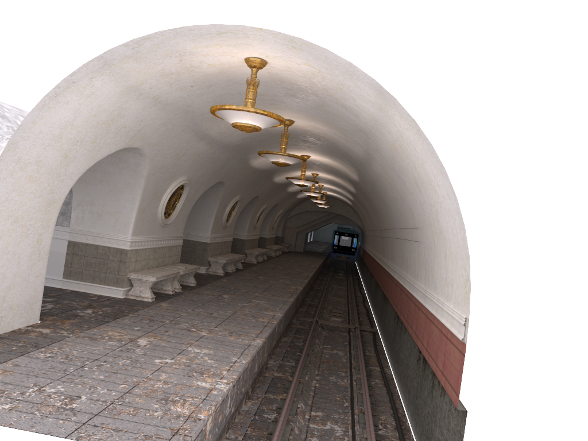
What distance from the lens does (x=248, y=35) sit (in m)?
5.86

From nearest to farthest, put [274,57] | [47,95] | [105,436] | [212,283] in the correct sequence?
[105,436] < [47,95] < [274,57] < [212,283]

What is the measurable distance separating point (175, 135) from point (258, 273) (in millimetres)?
9727

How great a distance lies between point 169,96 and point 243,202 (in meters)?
11.4

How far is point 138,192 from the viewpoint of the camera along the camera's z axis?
32.7 feet

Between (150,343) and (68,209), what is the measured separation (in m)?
4.45

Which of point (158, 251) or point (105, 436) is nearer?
point (105, 436)

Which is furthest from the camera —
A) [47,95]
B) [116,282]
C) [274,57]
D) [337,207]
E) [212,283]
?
[337,207]

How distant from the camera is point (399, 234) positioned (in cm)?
1172

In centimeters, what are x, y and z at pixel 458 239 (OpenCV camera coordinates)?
(183, 21, 568)

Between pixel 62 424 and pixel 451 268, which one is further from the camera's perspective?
pixel 451 268

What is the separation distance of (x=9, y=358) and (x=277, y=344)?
7126mm

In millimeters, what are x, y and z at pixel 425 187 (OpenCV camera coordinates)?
(1751, -439, 6767)

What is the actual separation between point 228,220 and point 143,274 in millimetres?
7808

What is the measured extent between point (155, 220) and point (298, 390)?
4.93 metres

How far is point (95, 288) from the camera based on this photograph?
1019 cm

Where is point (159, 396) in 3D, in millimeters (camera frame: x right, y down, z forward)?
(-1374, 1804, 5220)

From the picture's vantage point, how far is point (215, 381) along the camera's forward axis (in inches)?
233

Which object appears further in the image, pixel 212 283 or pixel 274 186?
pixel 274 186

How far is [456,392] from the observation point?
211 inches

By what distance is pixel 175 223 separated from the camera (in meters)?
12.6

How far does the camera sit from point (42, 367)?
18.3 ft

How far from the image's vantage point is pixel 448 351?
599 centimetres
